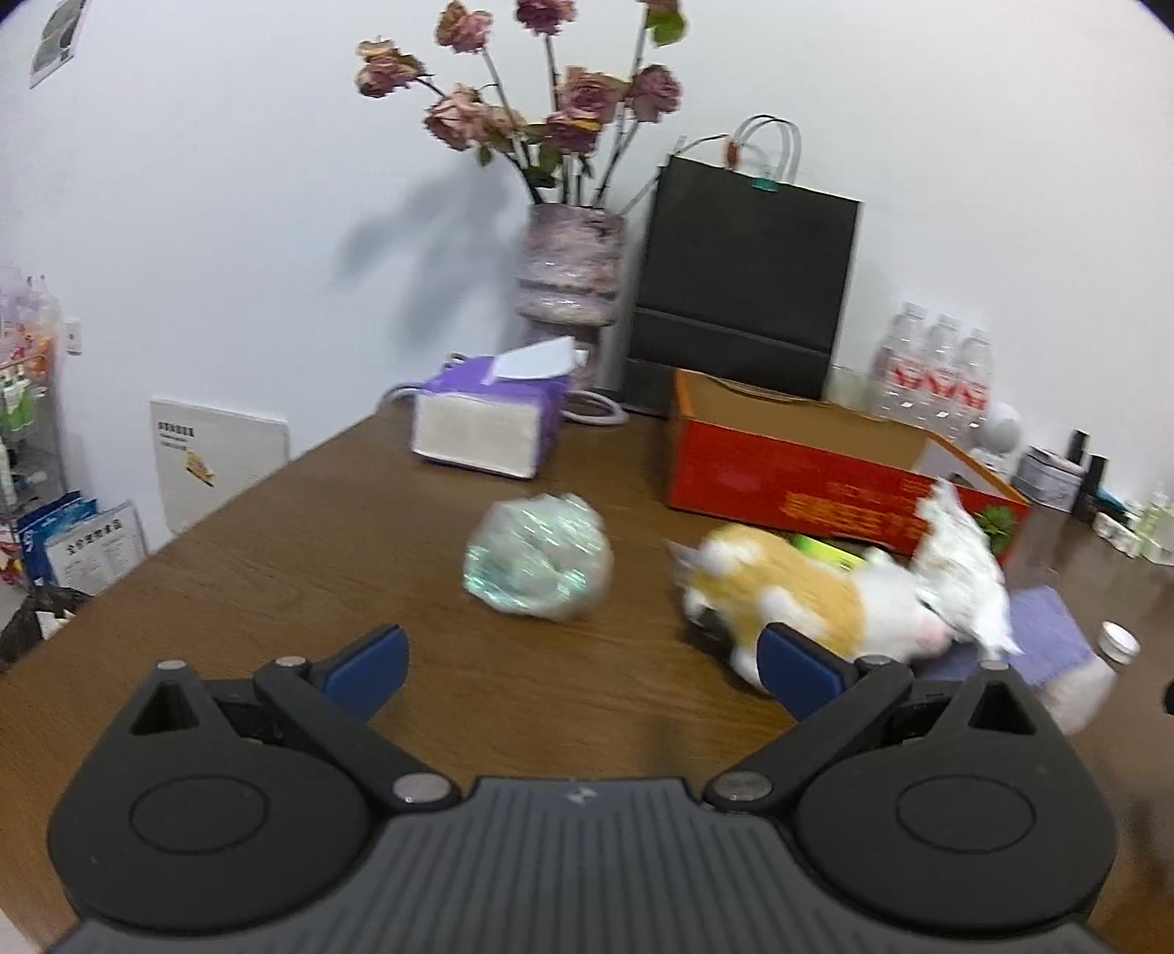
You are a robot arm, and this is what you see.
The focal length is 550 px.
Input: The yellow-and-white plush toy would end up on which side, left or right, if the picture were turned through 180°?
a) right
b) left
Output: b) left
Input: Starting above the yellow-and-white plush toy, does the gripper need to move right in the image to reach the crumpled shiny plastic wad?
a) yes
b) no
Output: b) no
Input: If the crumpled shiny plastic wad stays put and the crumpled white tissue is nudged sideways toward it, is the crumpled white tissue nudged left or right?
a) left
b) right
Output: a) left
